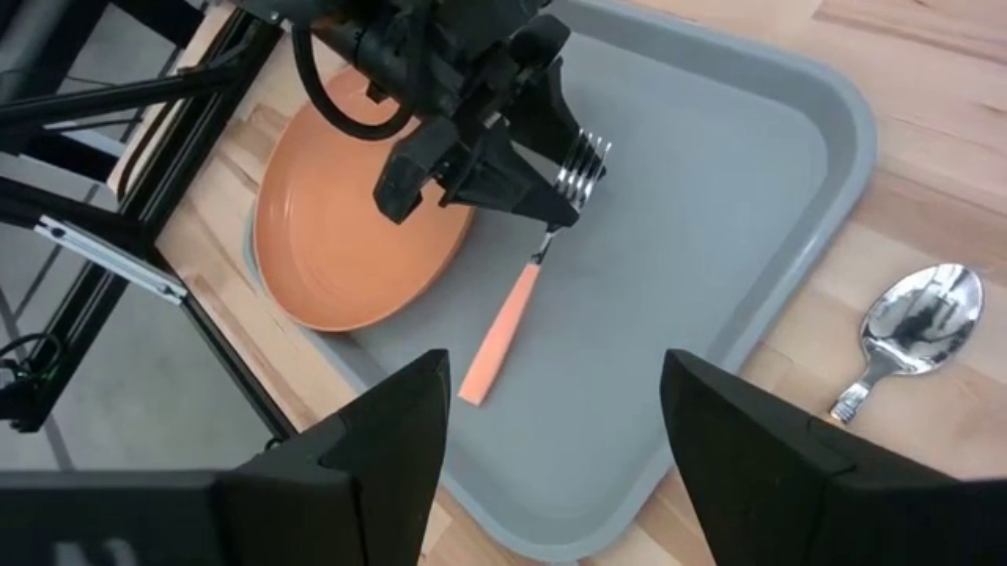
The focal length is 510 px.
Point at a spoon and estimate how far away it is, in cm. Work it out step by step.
Position in the image: (910, 327)
Edge pixels: (876, 300), (921, 373)
Apparent size = sqrt((921 - 876)^2 + (373 - 300)^2) = 86 px
Actual size ≈ 4.3 cm
Distance = focal length * actual size / apparent size = 510 * 4.3 / 86 = 25.5 cm
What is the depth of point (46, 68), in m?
0.837
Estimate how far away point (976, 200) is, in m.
0.273
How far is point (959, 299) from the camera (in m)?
0.264
